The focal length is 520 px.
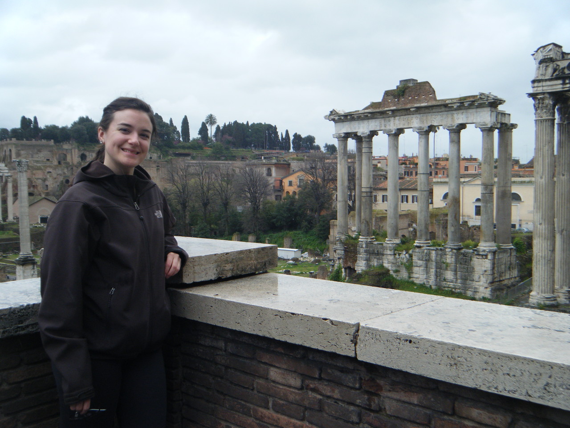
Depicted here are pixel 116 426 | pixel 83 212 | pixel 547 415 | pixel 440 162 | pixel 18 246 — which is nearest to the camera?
pixel 547 415

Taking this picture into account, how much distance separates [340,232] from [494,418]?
2127 centimetres

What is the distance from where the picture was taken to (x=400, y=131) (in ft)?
68.5

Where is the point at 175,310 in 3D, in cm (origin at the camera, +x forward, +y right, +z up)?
(269, -56, -49)

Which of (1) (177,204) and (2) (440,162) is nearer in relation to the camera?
(1) (177,204)

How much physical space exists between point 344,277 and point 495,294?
6.21 meters

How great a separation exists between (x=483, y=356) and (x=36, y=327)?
1952 mm

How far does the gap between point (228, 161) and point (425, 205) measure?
51.7m

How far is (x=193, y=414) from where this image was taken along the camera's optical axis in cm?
271

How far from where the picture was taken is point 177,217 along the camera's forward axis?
44656 millimetres

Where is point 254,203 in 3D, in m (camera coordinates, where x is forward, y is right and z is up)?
(45.44, -2.68, 0.95)

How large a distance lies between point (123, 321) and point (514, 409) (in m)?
1.47

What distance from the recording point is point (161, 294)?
231cm

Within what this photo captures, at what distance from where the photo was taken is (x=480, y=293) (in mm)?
18062

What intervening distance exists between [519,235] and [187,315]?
2264 cm

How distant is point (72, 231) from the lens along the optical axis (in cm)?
201

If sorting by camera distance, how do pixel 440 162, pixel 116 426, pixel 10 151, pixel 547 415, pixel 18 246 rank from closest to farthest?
1. pixel 547 415
2. pixel 116 426
3. pixel 18 246
4. pixel 440 162
5. pixel 10 151

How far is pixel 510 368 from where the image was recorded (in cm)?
166

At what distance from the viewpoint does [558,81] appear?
36.6 feet

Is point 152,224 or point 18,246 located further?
point 18,246

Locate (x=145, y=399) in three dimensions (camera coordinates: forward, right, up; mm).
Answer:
(2244, -598, -794)

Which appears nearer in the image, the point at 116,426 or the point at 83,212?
the point at 83,212

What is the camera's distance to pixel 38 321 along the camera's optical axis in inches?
80.0
